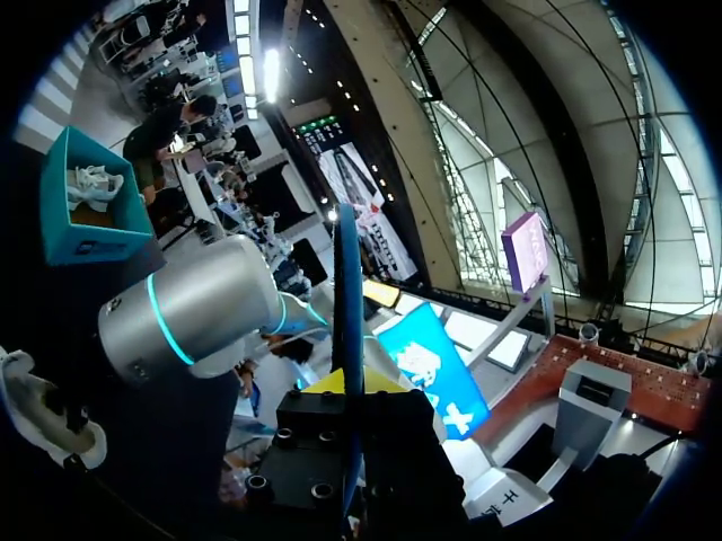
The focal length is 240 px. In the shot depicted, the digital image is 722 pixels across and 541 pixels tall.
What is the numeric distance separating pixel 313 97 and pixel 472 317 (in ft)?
22.750

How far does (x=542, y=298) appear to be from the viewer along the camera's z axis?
6.770 feet

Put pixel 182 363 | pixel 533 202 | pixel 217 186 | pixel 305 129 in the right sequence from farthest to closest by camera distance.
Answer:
pixel 305 129
pixel 533 202
pixel 217 186
pixel 182 363

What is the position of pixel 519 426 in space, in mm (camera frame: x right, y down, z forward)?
(1404, 1315, 1416)

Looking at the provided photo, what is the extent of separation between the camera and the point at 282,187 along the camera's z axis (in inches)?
239.32

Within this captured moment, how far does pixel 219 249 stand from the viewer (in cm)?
18.3

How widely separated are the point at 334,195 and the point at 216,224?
4.610 metres

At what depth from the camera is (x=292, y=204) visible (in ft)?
20.454

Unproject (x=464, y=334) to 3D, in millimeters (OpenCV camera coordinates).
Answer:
(1624, 893, 3351)

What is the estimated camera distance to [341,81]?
5104mm

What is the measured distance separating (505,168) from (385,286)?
4135 mm

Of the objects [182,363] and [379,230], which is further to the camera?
[379,230]

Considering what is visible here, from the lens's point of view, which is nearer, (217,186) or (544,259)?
(544,259)

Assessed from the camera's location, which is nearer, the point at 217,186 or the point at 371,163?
the point at 217,186

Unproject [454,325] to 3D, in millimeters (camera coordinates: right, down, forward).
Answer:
(1590, 817, 3705)

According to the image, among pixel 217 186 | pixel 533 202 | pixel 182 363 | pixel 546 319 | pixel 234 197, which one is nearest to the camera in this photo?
pixel 182 363

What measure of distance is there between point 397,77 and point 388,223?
4.306 m

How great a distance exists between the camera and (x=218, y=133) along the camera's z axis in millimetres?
4278

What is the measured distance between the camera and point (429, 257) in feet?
20.493

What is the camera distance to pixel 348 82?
16.547 feet

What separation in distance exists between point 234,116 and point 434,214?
21.364 ft

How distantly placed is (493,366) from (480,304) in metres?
2.572

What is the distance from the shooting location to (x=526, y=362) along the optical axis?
212.5 cm
